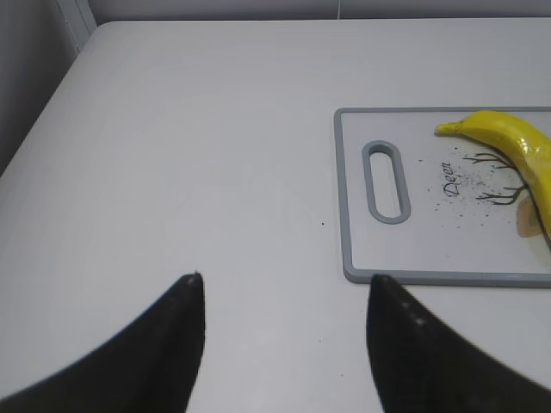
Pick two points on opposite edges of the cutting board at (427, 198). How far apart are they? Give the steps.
True span: about 18.1 cm
Edges: (339, 199), (529, 197)
Span in pixels = sqrt((529 - 339)^2 + (199 - 197)^2) = 190 px
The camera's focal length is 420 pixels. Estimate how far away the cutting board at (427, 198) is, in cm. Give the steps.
Distance from the camera = focal length * true span / span in pixels = 420 * 18.1 / 190 = 40.0 cm
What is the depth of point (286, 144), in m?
0.480
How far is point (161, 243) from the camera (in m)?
0.401
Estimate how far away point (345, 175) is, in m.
0.444
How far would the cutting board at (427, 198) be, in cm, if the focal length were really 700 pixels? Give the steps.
Distance from the camera = focal length * true span / span in pixels = 700 * 18.1 / 190 = 66.7 cm
